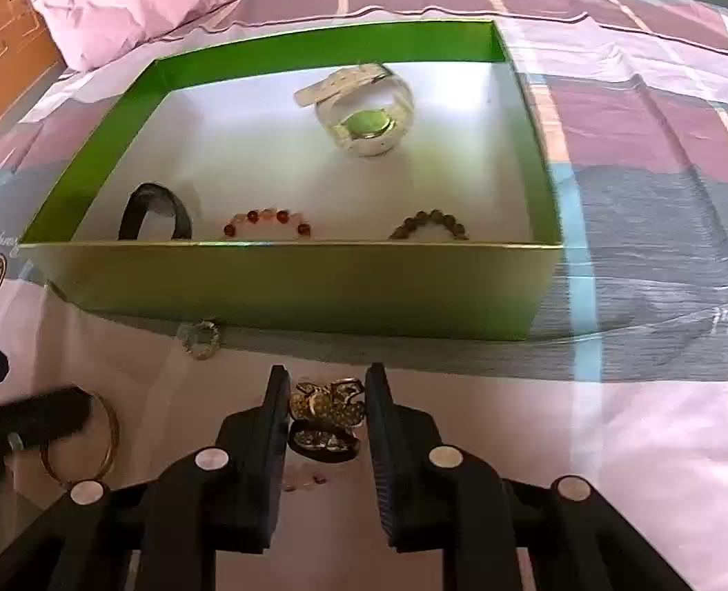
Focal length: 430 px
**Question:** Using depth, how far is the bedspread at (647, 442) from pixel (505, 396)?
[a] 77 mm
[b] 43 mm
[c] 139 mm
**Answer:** a

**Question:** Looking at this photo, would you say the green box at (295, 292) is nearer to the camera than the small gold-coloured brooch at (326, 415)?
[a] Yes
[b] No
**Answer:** b

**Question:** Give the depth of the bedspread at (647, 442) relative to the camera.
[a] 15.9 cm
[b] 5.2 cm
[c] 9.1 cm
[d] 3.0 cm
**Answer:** a

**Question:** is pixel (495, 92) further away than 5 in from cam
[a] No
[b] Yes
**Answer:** b

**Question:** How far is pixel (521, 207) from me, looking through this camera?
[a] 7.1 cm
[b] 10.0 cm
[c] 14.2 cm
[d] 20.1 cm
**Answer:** d

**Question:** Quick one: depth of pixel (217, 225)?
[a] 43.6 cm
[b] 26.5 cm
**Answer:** b

